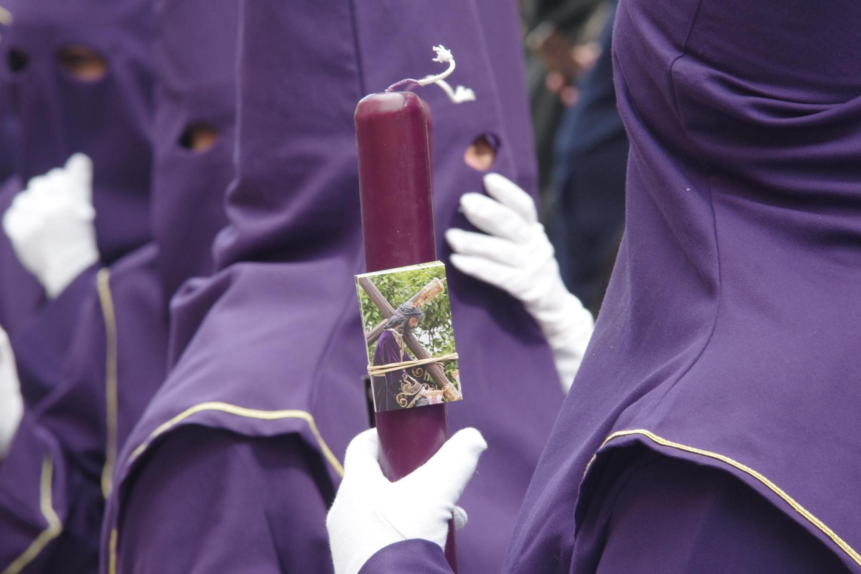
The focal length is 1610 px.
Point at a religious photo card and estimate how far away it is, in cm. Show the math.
Position in the image: (409, 337)
Edges: (398, 268), (417, 406)
Span in the image = sqrt((417 - 398)^2 + (406 - 268)^2) = 139 px
True span: about 8.4 cm
Depth = focal length * true span / span in the image = 1610 * 8.4 / 139 = 97.3 cm
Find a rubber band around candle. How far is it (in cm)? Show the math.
Position in the image: (408, 364)
Edges: (367, 371), (457, 355)
Span in the image = sqrt((457 - 367)^2 + (371 - 355)^2) = 91 px
True span: about 5.5 cm
Depth = focal length * true span / span in the image = 1610 * 5.5 / 91 = 97.3 cm
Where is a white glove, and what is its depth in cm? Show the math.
Position in the image: (522, 266)
Edges: (474, 194), (579, 364)
Span in the image = sqrt((579 - 474)^2 + (364 - 194)^2) = 200 px
True span: about 17.0 cm
Depth = focal length * true span / span in the image = 1610 * 17.0 / 200 = 136.8 cm
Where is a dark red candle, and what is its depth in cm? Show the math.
Position in the image: (400, 246)
Edges: (390, 95), (455, 570)
Span in the image = sqrt((455 - 390)^2 + (570 - 95)^2) = 479 px
True span: about 29.3 cm
Depth = focal length * true span / span in the image = 1610 * 29.3 / 479 = 98.5 cm
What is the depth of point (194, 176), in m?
1.64
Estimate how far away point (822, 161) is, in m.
0.91
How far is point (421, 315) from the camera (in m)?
0.96
